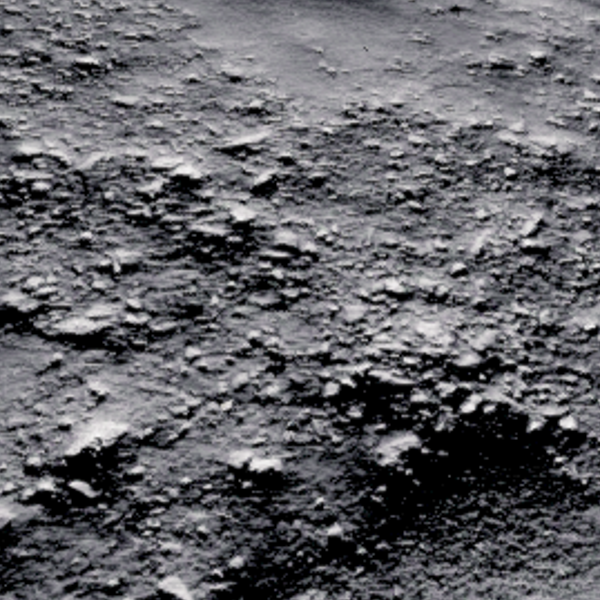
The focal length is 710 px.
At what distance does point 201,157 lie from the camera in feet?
8.52

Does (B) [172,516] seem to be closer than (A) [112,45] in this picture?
Yes

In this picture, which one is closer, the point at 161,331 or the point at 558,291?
the point at 161,331

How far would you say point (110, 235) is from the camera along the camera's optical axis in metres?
2.27

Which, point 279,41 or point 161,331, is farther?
point 279,41

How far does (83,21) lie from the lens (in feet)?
10.6

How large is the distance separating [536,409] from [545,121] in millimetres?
1570

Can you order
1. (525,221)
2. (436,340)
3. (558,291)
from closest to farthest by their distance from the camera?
(436,340), (558,291), (525,221)

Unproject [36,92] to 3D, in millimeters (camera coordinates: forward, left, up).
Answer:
(2786, 1036, 828)

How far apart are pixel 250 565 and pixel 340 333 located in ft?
2.18

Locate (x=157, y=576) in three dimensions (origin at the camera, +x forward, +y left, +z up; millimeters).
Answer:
(1619, 280, -533)

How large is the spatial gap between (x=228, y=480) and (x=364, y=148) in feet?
4.75

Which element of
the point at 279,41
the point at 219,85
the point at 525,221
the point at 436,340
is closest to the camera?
the point at 436,340

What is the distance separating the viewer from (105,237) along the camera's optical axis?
7.43 ft

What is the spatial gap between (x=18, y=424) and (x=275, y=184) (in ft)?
3.74

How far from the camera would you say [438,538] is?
172 cm

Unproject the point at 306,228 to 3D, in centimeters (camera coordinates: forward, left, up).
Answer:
(238, -3, 25)

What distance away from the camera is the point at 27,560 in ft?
5.31

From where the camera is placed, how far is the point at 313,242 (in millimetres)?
2341

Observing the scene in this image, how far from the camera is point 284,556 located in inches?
65.6

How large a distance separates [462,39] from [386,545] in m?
2.72

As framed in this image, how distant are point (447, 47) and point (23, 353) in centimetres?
252

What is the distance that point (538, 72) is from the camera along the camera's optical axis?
336 cm
